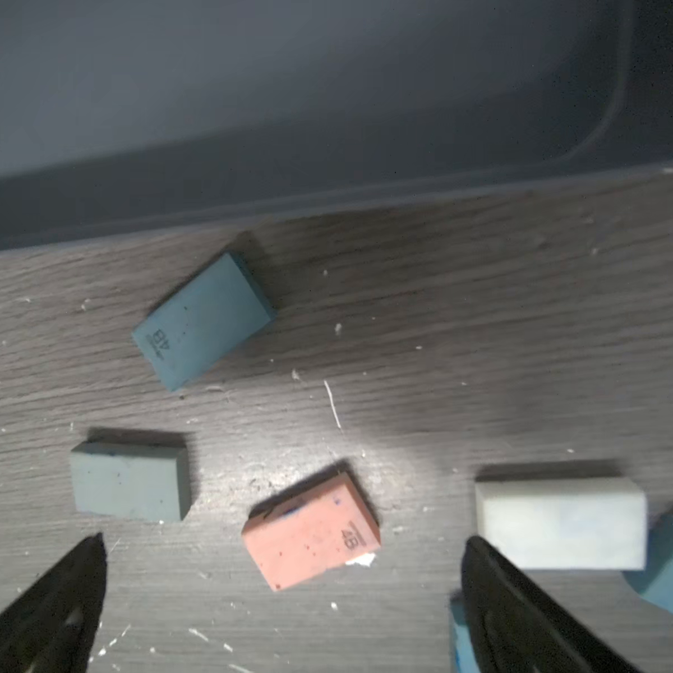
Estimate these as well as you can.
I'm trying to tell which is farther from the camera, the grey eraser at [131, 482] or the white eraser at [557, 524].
The grey eraser.
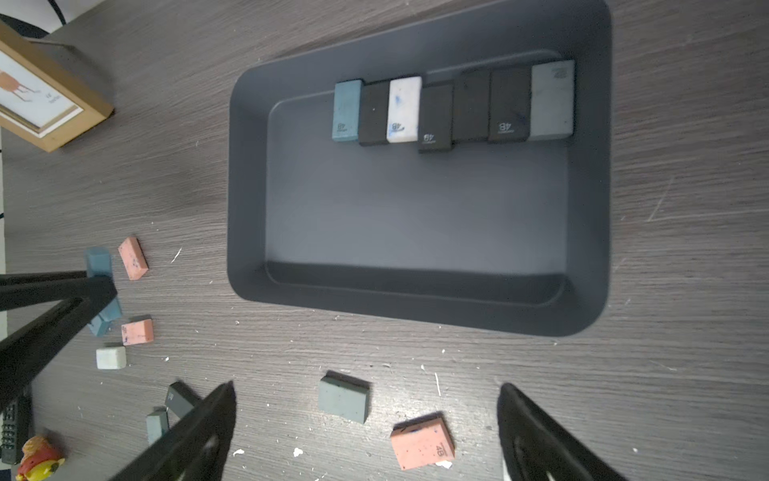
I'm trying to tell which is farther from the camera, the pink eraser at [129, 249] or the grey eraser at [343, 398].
The pink eraser.
